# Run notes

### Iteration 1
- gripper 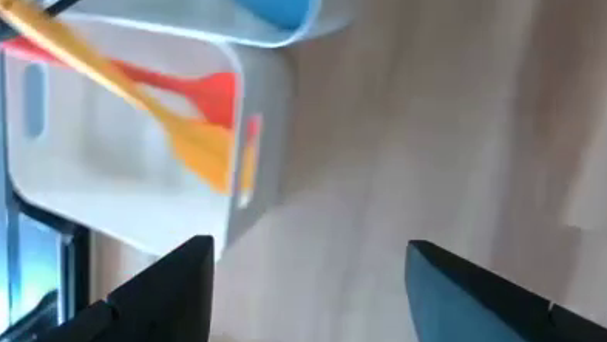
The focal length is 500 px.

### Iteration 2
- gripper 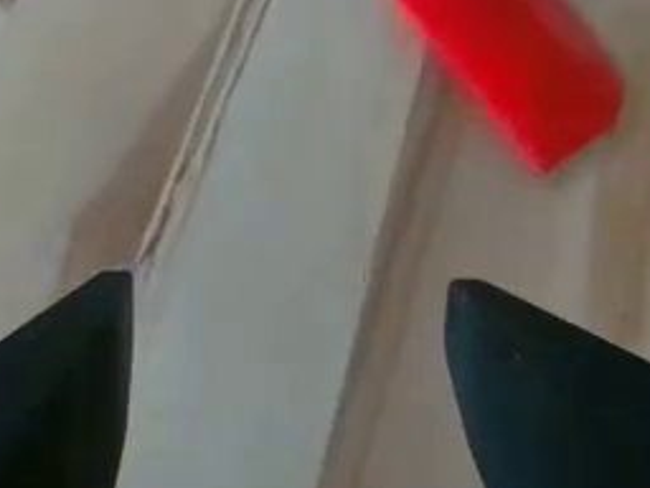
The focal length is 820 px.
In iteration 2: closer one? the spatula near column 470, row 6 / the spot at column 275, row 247 The spot at column 275, row 247 is nearer.
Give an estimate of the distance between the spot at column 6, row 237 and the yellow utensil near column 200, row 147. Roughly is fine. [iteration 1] Around 1.92 m, point to point.
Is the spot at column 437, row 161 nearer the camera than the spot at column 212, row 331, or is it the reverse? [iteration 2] That's the spot at column 212, row 331.
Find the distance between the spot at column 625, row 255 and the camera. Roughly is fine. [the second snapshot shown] Around 0.19 m.
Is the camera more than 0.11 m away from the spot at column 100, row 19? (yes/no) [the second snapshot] yes
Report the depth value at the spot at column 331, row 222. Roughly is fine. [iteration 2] Looks like 0.17 m.
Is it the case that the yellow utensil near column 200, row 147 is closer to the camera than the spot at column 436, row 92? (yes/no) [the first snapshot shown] no
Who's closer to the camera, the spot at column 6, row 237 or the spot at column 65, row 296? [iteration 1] Closer: the spot at column 65, row 296
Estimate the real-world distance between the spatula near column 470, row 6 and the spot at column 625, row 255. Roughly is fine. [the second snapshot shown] It's about 0.06 m.
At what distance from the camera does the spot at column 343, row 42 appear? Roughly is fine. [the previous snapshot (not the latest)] 0.32 m from the camera.
